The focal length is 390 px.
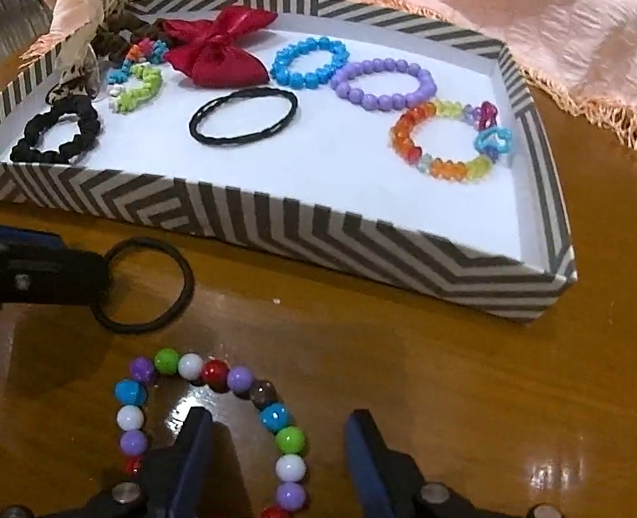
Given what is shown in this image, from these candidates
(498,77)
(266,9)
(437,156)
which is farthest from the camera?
(266,9)

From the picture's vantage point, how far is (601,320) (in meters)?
0.15

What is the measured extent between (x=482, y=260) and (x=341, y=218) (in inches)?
1.94

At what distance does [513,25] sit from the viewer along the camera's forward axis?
0.29 m

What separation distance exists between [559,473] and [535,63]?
0.33m

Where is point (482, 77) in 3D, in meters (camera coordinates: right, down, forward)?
(0.132, -0.148, 0.268)

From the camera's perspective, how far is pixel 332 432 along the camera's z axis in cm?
12.1

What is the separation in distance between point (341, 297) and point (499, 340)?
0.222 ft

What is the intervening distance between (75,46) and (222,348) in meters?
0.24

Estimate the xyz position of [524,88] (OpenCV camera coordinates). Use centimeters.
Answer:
(12.7, -10.8, 19.9)

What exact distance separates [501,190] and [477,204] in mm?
23

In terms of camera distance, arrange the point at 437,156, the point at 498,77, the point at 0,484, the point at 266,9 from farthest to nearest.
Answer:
the point at 266,9, the point at 498,77, the point at 437,156, the point at 0,484

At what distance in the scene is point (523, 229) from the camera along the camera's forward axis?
17.1 centimetres

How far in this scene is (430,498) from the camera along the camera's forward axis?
6.9cm

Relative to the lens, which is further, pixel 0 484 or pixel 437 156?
pixel 437 156

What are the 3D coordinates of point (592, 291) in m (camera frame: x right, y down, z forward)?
(0.141, 0.010, 0.163)

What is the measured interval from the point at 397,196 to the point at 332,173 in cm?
3.3

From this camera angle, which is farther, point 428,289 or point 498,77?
point 498,77

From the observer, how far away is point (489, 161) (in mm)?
193

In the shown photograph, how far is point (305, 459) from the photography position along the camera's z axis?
0.377ft

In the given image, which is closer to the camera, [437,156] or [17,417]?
[17,417]

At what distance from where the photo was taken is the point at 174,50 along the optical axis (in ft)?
0.71

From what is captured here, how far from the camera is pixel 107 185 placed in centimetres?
13.9
